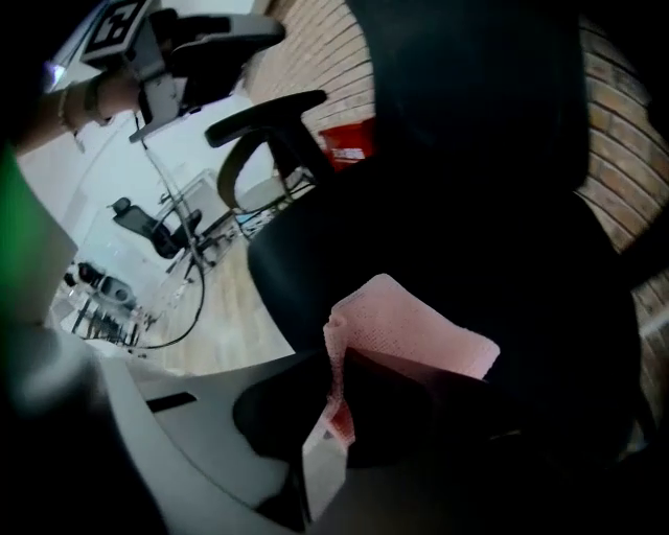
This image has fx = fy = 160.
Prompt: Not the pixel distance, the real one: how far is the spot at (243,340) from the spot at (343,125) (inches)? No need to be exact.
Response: approx. 44 in

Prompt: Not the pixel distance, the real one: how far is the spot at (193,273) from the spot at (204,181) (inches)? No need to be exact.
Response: approx. 44 in

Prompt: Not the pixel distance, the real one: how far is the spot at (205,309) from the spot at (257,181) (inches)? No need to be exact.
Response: approx. 77 in

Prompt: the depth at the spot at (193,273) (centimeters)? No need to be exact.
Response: approx. 147 cm

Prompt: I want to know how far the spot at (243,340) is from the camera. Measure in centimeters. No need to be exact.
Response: approx. 74 cm

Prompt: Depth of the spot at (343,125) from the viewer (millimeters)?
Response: approx. 487 mm

